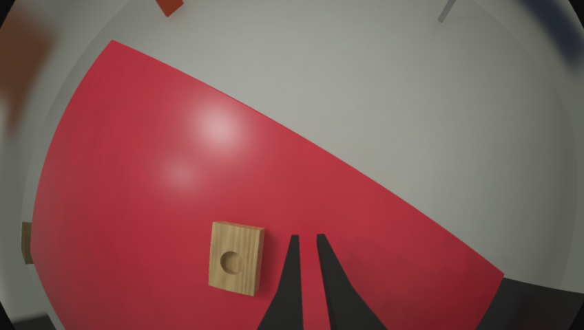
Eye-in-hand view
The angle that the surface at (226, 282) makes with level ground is 0 degrees.
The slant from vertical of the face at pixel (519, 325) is 0 degrees.
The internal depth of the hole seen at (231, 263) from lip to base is 10 mm.
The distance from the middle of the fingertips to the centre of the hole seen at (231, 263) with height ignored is 82 mm.
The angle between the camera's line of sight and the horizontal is 77 degrees.
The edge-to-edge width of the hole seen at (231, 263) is 26 mm.
